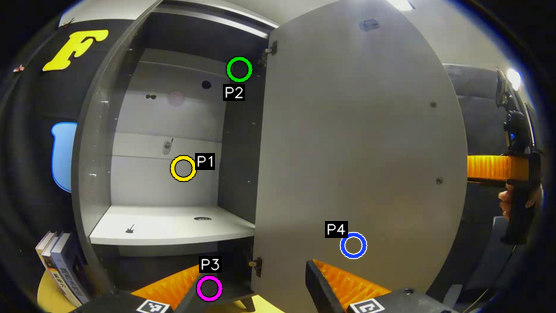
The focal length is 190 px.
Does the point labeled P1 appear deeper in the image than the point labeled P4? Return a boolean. True
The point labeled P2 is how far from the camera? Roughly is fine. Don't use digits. Six hundred nine millimetres.
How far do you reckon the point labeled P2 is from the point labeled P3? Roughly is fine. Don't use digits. Six hundred ninety-five millimetres.
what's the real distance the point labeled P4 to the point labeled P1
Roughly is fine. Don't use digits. Five hundred forty-eight millimetres.
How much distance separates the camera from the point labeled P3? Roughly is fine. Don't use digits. One hundred three millimetres.
